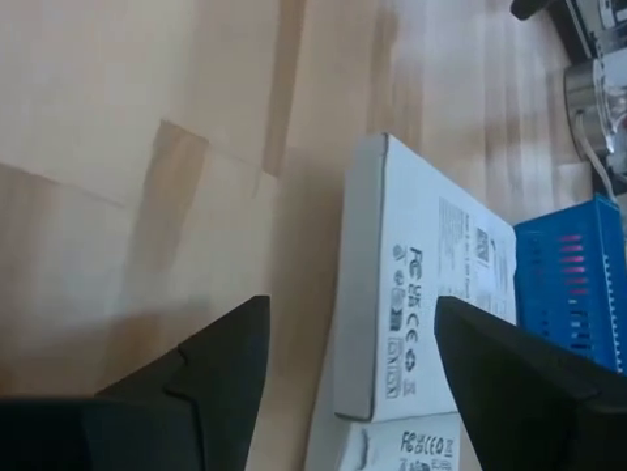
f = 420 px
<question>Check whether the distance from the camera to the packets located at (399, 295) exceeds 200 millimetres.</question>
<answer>nope</answer>
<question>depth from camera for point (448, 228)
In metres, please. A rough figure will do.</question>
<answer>~0.15 metres</answer>
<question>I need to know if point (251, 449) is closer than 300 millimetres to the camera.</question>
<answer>yep</answer>
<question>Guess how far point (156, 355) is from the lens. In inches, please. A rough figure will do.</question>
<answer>~4 inches</answer>
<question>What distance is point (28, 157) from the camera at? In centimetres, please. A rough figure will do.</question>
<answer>~8 centimetres</answer>
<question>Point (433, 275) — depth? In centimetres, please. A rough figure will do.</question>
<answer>~14 centimetres</answer>
